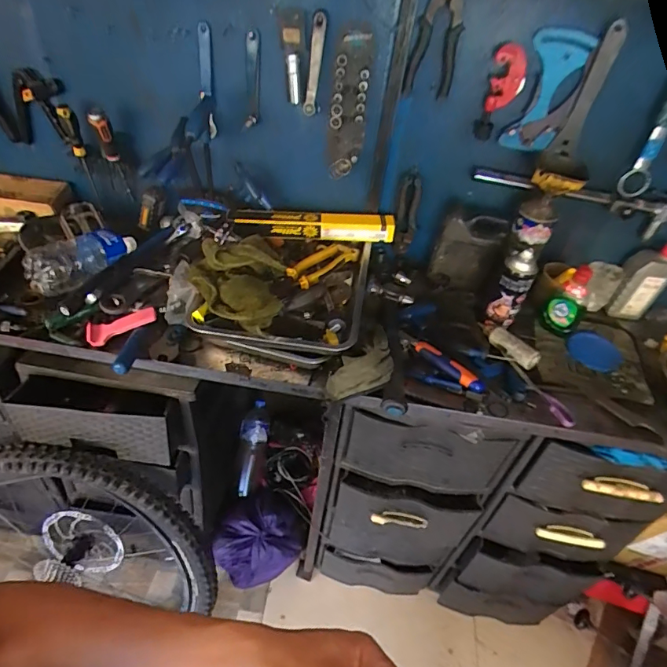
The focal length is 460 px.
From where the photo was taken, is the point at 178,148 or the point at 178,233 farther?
the point at 178,233

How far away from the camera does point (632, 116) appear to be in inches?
31.06

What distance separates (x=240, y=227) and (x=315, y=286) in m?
0.234

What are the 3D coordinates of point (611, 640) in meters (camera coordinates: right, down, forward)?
(0.772, 0.853, 1.275)

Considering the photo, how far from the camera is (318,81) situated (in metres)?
0.806

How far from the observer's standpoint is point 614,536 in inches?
38.09

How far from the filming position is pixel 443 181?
92.0 centimetres

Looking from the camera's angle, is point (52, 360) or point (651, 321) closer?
point (52, 360)

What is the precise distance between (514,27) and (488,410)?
2.072 ft

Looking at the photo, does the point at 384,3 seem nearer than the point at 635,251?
Yes

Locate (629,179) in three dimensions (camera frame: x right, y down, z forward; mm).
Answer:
(555, -288, 861)

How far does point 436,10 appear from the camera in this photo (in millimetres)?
727

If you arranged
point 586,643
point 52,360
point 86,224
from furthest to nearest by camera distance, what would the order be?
1. point 586,643
2. point 86,224
3. point 52,360

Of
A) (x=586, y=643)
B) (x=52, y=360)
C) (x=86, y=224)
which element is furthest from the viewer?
(x=586, y=643)

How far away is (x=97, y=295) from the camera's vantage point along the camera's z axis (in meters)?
0.805

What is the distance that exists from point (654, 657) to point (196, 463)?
4.190 feet

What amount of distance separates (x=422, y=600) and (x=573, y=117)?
1286mm

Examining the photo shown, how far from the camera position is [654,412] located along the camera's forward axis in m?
0.830

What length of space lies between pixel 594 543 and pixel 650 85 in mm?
870

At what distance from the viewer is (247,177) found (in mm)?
950

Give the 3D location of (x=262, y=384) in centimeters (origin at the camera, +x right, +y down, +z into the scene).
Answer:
(-12.2, 8.7, 78.3)

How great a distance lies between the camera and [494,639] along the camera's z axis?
129.9cm

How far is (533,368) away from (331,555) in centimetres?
76.5
